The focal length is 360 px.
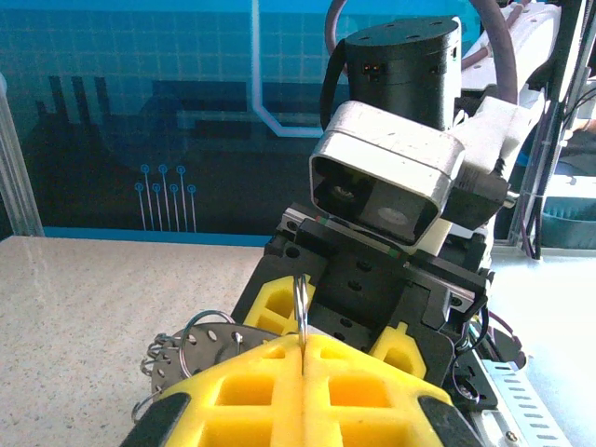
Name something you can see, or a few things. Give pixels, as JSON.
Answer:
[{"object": "keyring", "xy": [301, 305]}]

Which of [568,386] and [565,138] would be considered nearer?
[568,386]

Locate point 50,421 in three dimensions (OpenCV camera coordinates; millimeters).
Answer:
(-239, 192, 347)

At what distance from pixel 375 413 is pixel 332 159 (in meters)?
0.076

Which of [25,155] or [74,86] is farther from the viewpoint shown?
[25,155]

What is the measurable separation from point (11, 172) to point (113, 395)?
1.892 ft

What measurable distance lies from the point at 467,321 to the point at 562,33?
35.6cm

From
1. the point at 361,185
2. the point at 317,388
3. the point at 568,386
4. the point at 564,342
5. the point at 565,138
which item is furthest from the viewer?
the point at 565,138

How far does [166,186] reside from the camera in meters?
0.734

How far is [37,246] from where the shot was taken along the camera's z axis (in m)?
0.683

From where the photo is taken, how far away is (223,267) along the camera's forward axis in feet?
2.040

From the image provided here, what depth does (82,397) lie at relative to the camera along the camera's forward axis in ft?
1.224

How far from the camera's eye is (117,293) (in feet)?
1.783

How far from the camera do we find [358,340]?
0.176m

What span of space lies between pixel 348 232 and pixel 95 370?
38.5 cm

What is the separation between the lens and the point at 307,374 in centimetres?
7.1

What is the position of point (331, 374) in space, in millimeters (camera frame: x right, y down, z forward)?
(7, 30, 71)

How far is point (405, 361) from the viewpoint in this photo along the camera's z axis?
13.4 centimetres
